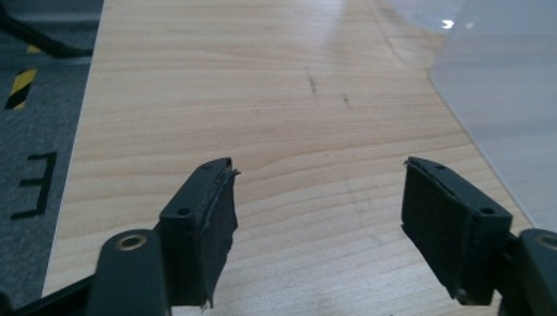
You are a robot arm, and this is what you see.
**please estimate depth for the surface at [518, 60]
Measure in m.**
0.171

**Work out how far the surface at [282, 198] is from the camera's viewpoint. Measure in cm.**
16.8

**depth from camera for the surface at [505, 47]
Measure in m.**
0.178

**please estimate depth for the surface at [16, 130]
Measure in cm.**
92.0

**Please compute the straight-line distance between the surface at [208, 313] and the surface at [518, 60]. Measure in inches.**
8.0

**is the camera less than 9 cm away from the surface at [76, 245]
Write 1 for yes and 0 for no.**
0

